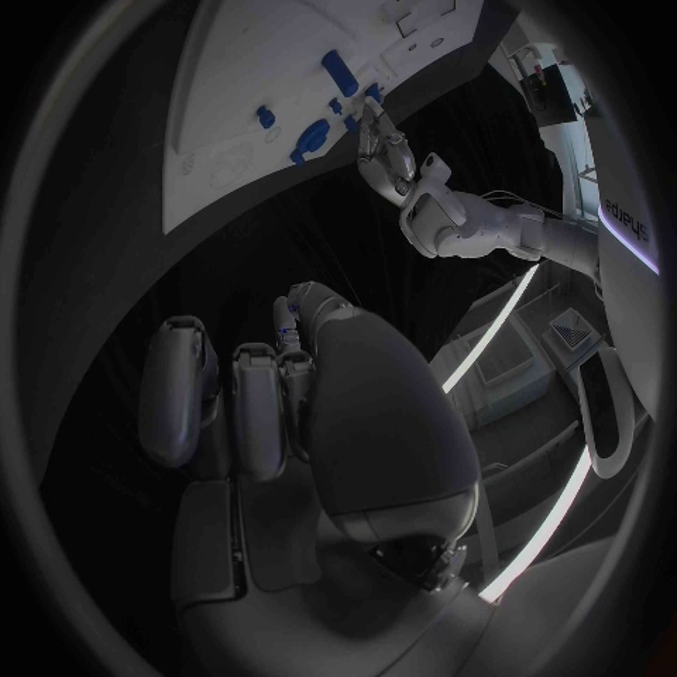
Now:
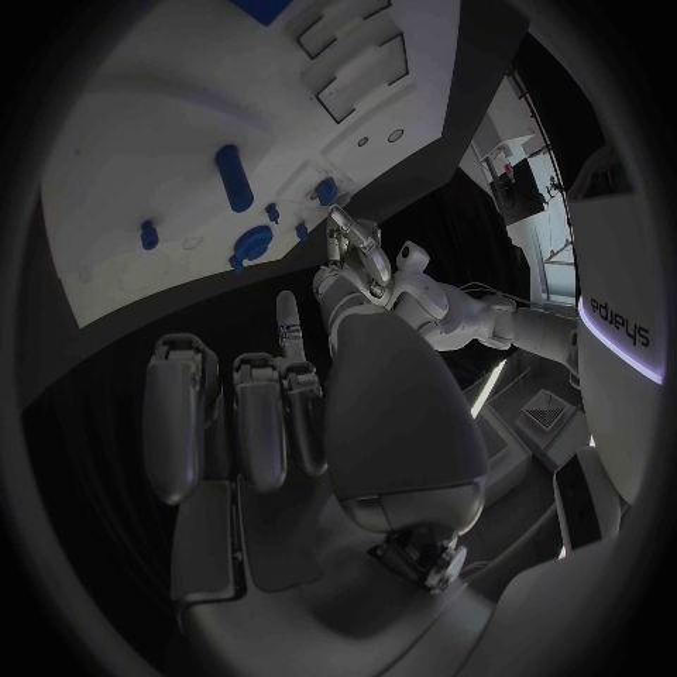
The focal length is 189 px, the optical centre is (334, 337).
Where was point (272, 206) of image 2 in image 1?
[335, 101]
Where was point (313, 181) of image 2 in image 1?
[370, 78]
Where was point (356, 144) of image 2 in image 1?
[407, 49]
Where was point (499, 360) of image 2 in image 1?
[530, 267]
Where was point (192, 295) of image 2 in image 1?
[254, 195]
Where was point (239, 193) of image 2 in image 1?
[350, 84]
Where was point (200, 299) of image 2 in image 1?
[258, 200]
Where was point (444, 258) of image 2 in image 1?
[475, 153]
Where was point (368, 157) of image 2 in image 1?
[413, 58]
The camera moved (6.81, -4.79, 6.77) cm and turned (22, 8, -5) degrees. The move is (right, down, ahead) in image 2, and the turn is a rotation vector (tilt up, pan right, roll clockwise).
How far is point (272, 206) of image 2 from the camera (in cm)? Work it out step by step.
In image 1: (335, 101)
Lens distortion: too large to triangulate
Estimated depth ~ 21.4 cm
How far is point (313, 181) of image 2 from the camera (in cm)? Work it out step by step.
In image 1: (370, 78)
Lens distortion: too large to triangulate
Estimated depth ~ 20.5 cm
